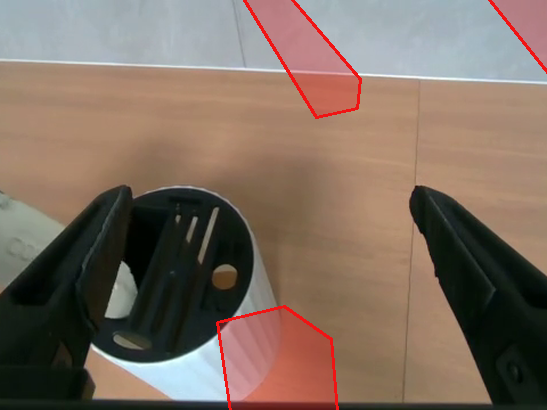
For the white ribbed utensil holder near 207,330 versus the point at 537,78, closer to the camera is the white ribbed utensil holder near 207,330.
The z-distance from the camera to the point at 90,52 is 792 millimetres.
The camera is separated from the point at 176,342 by 259 millimetres.
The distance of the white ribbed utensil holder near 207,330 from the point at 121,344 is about 63 millimetres.
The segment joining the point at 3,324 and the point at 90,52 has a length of 879 millimetres.
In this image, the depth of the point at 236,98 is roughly 725 millimetres.
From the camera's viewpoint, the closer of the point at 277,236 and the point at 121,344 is the point at 121,344.
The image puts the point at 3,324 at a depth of 70 millimetres.
